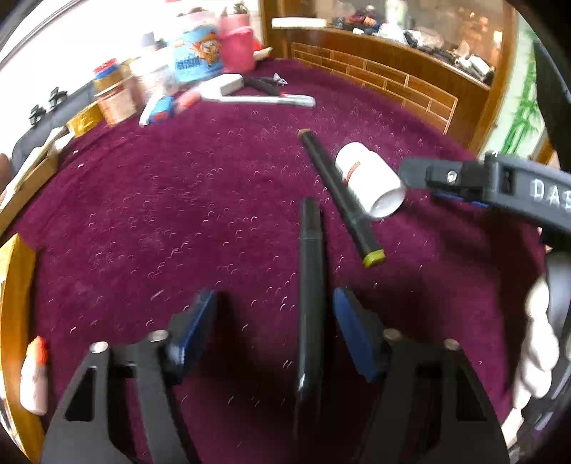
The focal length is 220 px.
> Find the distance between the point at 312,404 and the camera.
~82 mm
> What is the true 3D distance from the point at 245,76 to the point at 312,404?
~438 mm
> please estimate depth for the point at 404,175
~113 mm
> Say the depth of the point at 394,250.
~137 mm
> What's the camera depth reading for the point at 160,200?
~175 mm
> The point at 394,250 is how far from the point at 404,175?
~53 mm
